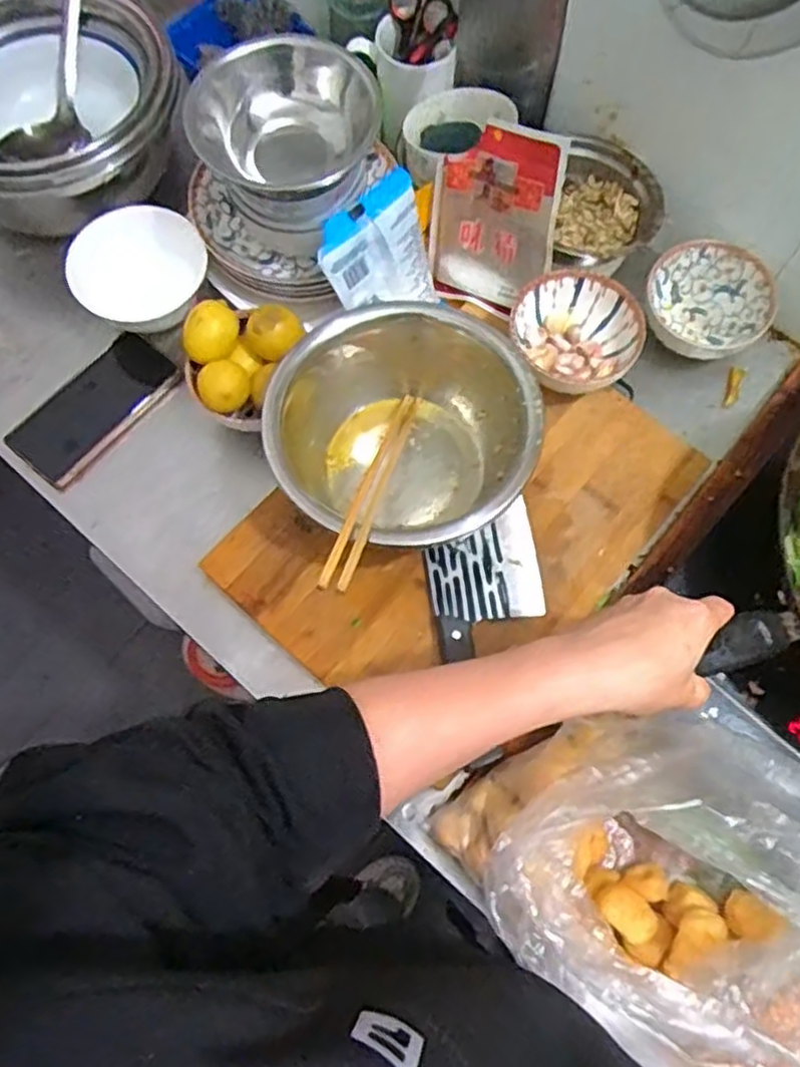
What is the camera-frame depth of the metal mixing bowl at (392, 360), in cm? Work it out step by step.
Edge pixels: (261, 424), (544, 424)
Actual size across the line of sight ≈ 23.4 cm
Size in pixels = 544 - 261 = 283 px
Focal length ≈ 730 px
Distance from the camera = focal length × actual size / size in pixels = 730 × 23.4 / 283 = 60.4 cm
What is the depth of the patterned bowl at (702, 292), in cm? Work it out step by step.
Edge pixels: (644, 300), (776, 300)
Actual size across the line of sight ≈ 12.7 cm
Size in pixels = 776 - 644 = 132 px
Distance from the camera = focal length × actual size / size in pixels = 730 × 12.7 / 132 = 70.2 cm
